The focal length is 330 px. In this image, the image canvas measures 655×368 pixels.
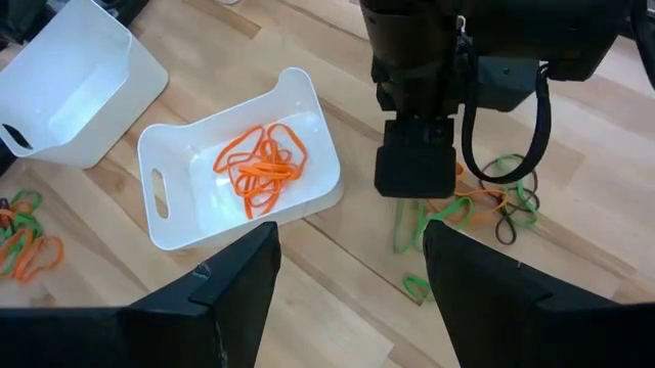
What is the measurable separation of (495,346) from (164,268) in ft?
1.319

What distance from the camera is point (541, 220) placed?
32.5cm

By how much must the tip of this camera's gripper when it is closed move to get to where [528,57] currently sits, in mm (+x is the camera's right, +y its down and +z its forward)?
(96, -85, 65)

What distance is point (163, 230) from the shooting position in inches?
13.78

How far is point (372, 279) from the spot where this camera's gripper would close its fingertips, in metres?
0.251

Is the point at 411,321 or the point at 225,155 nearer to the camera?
the point at 411,321

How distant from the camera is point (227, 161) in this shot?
0.410 m

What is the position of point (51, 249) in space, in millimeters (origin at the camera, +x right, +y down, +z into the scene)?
(-361, 88, 435)

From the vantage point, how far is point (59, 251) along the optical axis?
0.431m

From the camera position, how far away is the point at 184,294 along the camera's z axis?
0.061 m

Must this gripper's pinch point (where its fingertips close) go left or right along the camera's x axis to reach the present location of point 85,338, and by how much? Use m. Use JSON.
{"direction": "left", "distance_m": 0.035}

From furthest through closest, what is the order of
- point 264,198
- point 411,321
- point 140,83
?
point 140,83, point 264,198, point 411,321

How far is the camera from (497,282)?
0.228 feet

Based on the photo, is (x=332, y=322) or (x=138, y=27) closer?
(x=332, y=322)

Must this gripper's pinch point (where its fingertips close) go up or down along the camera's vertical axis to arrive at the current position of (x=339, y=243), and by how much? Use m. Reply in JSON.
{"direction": "down", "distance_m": 0.047}

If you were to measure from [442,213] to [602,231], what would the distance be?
0.145m

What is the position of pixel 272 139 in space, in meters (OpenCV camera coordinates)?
(-0.065, -0.053, 0.403)

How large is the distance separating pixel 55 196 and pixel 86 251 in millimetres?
102

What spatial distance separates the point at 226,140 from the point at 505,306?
39.4cm

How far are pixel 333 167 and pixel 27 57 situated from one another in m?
0.428

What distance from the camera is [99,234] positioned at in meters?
0.425

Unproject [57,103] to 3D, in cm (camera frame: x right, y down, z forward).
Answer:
(-39.3, -11.6, 48.4)

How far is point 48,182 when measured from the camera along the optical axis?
1.527 ft

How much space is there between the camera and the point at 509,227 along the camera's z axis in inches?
12.96

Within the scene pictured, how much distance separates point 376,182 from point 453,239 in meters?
0.171

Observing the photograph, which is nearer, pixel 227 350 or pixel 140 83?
pixel 227 350

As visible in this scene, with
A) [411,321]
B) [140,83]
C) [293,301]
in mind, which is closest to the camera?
[411,321]
